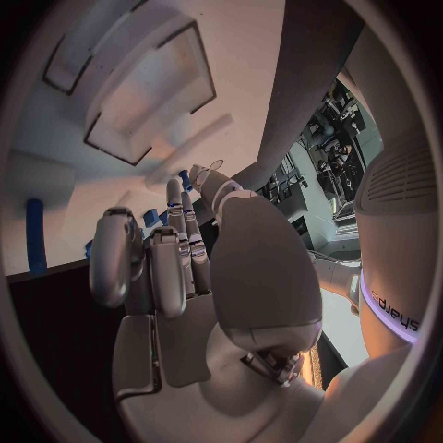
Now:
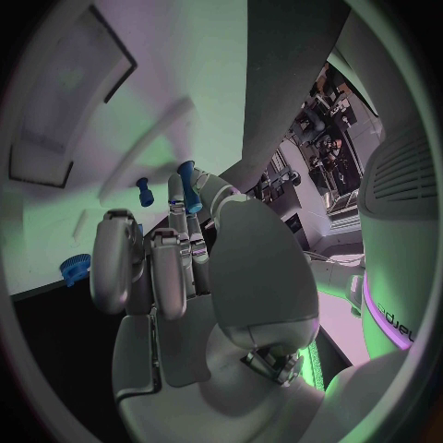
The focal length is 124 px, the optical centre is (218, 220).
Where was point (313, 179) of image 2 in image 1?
[320, 183]
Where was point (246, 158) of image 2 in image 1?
[260, 160]
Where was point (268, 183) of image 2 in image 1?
[276, 184]
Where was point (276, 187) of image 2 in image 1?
[283, 189]
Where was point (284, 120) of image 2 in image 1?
[294, 130]
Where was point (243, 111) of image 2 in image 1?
[263, 124]
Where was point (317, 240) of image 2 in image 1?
[322, 244]
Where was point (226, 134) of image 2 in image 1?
[248, 141]
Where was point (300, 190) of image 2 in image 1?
[307, 193]
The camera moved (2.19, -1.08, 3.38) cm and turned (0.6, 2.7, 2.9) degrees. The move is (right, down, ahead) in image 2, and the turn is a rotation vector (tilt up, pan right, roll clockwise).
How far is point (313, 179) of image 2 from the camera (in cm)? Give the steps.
Match in image 1: (320, 183)
Lens distortion: too large to triangulate
Depth ≈ 243.9 cm
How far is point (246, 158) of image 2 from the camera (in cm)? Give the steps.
Match in image 1: (260, 160)
Lens distortion: too large to triangulate
Depth ≈ 24.9 cm
